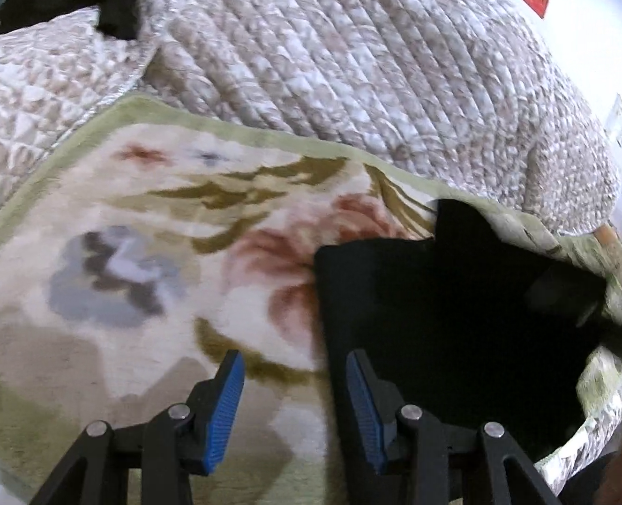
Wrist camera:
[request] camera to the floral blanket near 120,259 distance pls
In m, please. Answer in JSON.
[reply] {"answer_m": 0.163}
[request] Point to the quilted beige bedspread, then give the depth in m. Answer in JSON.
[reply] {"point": [345, 62], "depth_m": 0.413}
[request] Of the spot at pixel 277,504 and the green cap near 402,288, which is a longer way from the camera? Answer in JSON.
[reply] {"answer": null}
